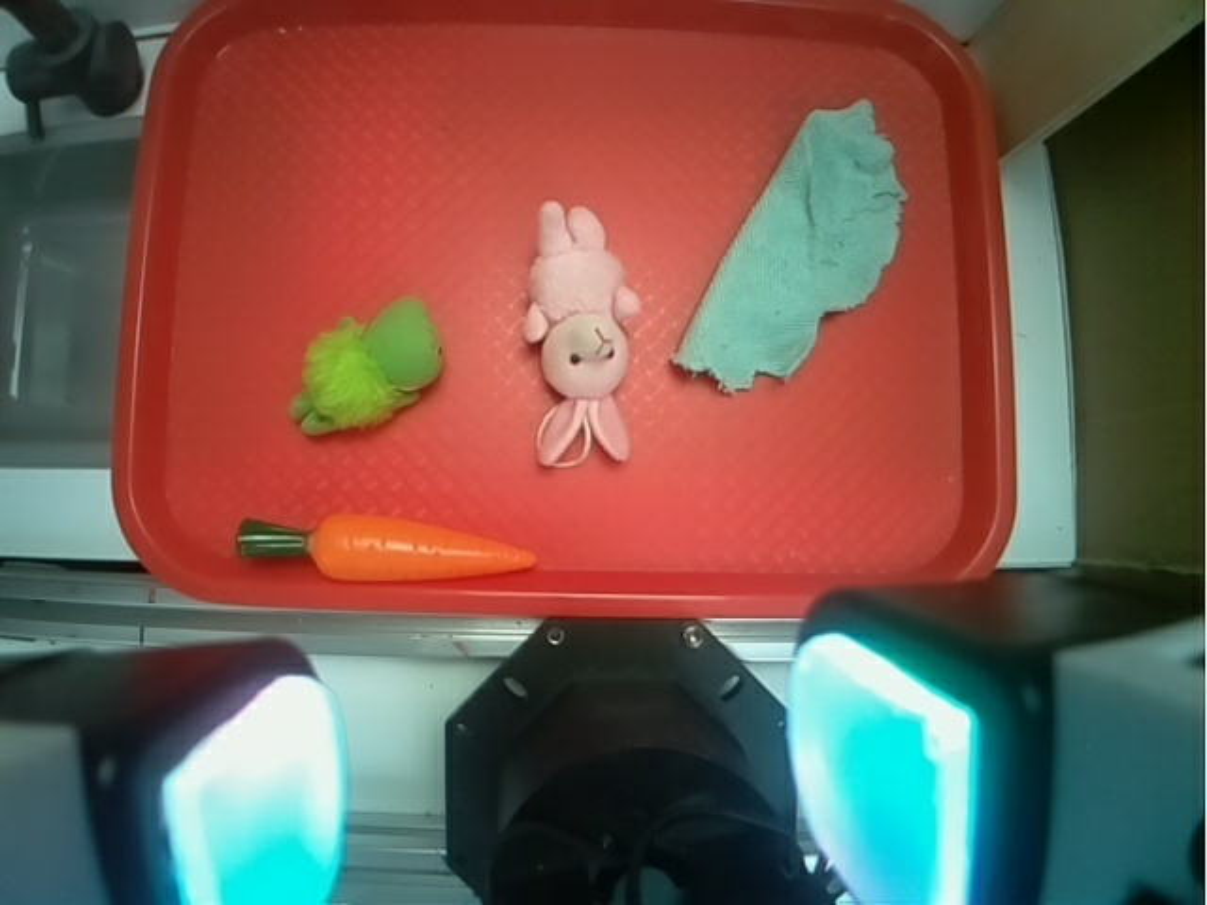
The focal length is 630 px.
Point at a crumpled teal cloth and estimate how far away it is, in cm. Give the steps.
Pixel: (802, 247)
Endpoints: (748, 218), (871, 291)
Span in pixels = sqrt((871 - 748)^2 + (291 - 218)^2) = 143 px
Real span: about 6.8 cm
Depth = focal length * real span / span in pixels = 630 * 6.8 / 143 = 30.0 cm
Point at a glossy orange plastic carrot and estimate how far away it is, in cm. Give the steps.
Pixel: (406, 547)
Endpoints: (236, 548), (515, 548)
Span in pixels = 515 - 236 = 279 px
Real span: about 11.8 cm
Depth = focal length * real span / span in pixels = 630 * 11.8 / 279 = 26.6 cm
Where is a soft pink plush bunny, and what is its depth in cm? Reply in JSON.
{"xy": [579, 330], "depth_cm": 25.1}
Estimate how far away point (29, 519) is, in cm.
28.0
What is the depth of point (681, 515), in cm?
28.4
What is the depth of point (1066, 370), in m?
0.304
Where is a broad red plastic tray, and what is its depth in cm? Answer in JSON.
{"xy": [568, 78], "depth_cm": 29.7}
